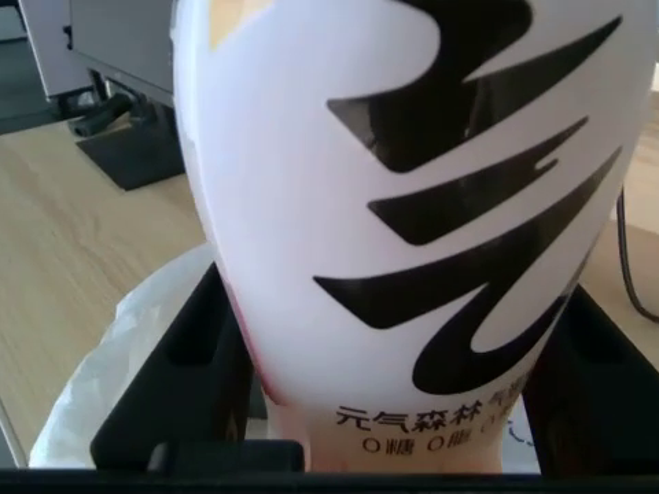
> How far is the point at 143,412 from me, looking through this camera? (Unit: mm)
That's 71 millimeters.
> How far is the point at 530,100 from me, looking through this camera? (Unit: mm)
That's 50 millimeters.
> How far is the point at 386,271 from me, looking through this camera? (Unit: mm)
That's 61 millimeters.
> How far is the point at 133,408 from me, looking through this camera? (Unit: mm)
That's 72 millimeters.
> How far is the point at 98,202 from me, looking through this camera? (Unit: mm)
That's 530 millimeters.
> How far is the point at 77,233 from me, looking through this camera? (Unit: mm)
That's 473 millimeters.
